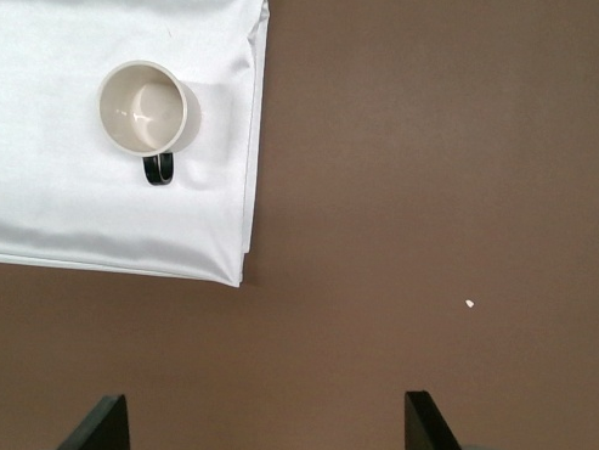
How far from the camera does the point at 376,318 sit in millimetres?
588

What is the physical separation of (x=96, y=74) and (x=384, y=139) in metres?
0.349

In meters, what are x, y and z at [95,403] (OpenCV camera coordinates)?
(-0.269, 0.234, 0.613)

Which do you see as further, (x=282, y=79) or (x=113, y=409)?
(x=282, y=79)

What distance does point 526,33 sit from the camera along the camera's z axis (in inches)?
21.18

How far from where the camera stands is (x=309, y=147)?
56.2cm

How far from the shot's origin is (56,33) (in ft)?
1.797

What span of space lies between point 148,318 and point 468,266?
1.328ft

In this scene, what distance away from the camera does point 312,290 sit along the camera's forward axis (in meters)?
0.585

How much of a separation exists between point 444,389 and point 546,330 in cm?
14.8

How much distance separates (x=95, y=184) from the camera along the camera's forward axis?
0.568 m

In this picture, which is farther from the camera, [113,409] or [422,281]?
[422,281]

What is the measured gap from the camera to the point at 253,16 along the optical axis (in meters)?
0.529

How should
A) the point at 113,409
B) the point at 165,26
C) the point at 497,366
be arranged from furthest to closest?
the point at 497,366 > the point at 165,26 > the point at 113,409

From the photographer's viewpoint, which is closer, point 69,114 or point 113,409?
point 113,409

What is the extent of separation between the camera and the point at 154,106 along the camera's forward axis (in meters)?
0.556

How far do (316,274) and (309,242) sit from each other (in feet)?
0.133

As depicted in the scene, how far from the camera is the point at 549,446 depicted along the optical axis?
60.5cm

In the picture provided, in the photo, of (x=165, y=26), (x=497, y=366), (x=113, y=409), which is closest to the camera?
(x=113, y=409)

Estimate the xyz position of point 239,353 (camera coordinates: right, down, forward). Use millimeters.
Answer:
(-76, 164, 599)

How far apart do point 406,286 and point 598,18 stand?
14.90 inches

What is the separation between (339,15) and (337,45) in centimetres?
3.4

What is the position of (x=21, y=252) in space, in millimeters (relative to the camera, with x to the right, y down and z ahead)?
(-338, 33, 567)
